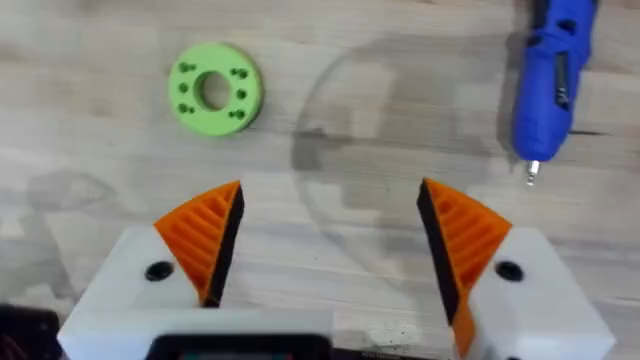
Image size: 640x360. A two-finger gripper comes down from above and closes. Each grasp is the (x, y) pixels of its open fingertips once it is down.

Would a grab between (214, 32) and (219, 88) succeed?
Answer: Yes

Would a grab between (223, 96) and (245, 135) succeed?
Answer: Yes

